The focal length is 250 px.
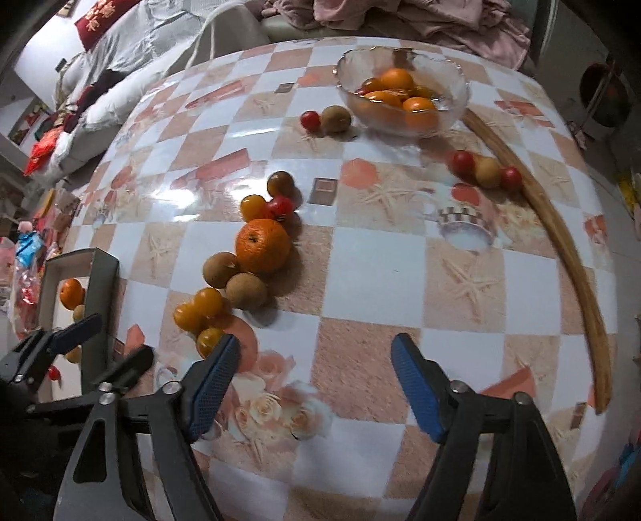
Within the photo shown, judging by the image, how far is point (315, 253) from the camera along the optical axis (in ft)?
0.558

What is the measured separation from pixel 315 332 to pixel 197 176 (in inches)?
7.51

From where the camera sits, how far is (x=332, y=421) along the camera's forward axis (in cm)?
13.6

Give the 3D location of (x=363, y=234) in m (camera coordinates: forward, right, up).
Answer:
(0.168, 0.034, 0.027)

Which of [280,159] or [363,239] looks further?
[280,159]

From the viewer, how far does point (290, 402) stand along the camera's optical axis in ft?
0.473

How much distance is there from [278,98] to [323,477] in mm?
361

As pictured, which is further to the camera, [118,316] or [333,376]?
[118,316]

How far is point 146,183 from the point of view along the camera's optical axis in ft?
0.767

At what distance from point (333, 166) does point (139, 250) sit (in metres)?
0.205

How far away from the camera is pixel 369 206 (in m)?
0.173

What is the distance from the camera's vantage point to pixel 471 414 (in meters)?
0.056

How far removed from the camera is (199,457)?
0.140m

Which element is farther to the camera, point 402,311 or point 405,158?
point 405,158

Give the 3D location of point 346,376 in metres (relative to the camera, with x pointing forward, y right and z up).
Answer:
(0.144, 0.020, -0.064)

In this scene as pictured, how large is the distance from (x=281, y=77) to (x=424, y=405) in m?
0.362

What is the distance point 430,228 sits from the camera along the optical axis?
0.527 ft

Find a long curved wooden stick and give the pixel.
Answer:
(577, 277)
